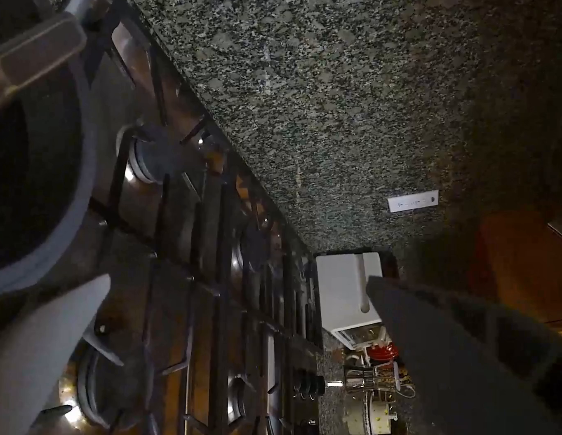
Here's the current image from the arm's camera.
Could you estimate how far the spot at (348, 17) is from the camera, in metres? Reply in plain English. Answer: In this image, the depth of the spot at (348, 17) is roughly 0.495 metres.
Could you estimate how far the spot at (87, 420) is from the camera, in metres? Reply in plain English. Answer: In this image, the depth of the spot at (87, 420) is roughly 0.297 metres.
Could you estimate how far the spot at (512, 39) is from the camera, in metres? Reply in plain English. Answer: In this image, the depth of the spot at (512, 39) is roughly 0.531 metres.
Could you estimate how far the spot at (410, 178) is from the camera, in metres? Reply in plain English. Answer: In this image, the depth of the spot at (410, 178) is roughly 0.867 metres.
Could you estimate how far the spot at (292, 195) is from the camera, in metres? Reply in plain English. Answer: In this image, the depth of the spot at (292, 195) is roughly 0.923 metres.
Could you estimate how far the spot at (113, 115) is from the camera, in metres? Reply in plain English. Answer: In this image, the depth of the spot at (113, 115) is roughly 0.362 metres.
